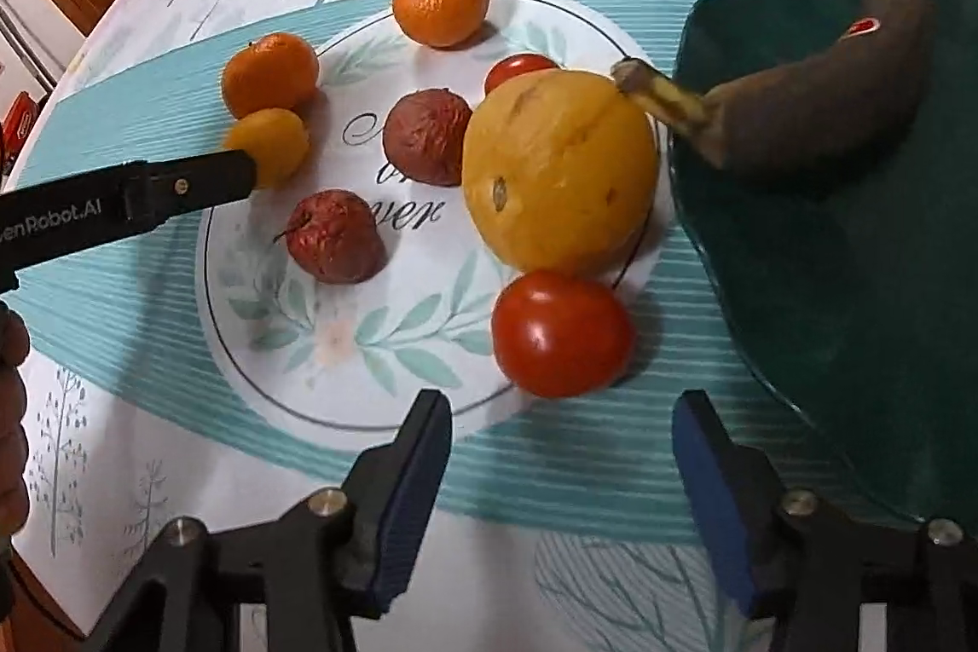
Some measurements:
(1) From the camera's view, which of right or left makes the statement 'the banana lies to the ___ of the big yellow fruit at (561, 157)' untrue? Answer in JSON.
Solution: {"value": "left"}
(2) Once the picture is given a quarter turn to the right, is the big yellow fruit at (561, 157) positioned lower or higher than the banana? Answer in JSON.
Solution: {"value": "higher"}
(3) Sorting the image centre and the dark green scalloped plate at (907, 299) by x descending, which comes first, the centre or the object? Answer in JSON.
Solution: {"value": "the object"}
